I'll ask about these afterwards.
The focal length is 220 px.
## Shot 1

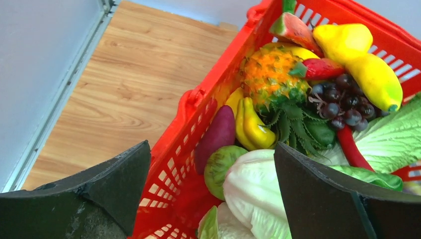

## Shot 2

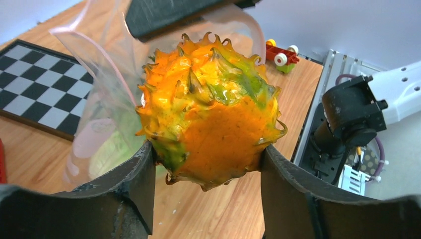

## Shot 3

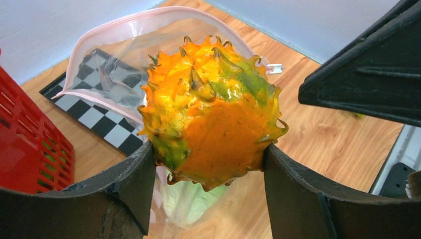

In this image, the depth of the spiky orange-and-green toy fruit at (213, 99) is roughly 4.2 in.
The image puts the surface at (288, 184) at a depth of 3.9 in.
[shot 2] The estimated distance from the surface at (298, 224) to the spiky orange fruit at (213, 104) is 2.4 in.
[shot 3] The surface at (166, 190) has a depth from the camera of 14.9 in.
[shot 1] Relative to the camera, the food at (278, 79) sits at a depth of 11.6 in.
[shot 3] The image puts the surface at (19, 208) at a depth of 1.7 in.
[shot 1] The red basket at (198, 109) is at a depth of 8.6 in.
